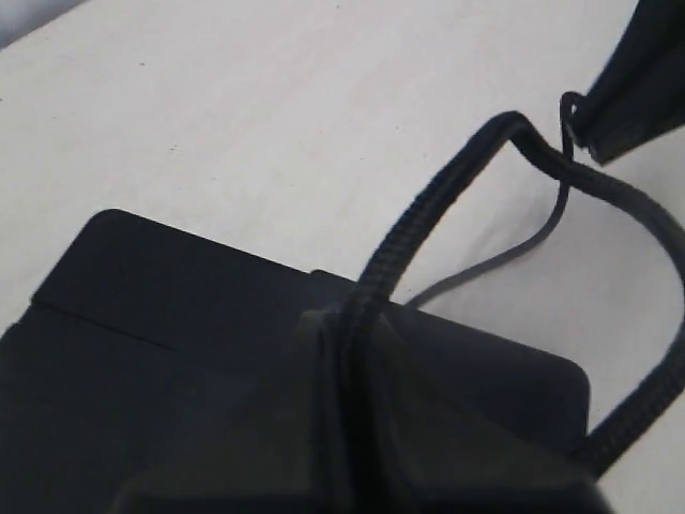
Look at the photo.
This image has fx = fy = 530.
**Give me the range from the camera to the case near (162, 354).
A) 0.365m
B) 0.565m
C) 0.874m
D) 0.236m**
D

**Give me the range from the camera to point (495, 262).
A) 0.351m
B) 0.663m**
A

**Give me the range from the camera to point (566, 58).
A) 0.086m
B) 0.268m
C) 0.473m
D) 0.152m**
C

**Give me the range from the camera to point (623, 498).
A) 0.279m
B) 0.051m
C) 0.089m
D) 0.158m**
A

**Give me the range from the camera to point (432, 391).
A) 0.080m
B) 0.038m
C) 0.170m
D) 0.360m**
A

**Give me the range from the camera to point (488, 192).
A) 0.207m
B) 0.709m
C) 1.312m
D) 0.383m**
D

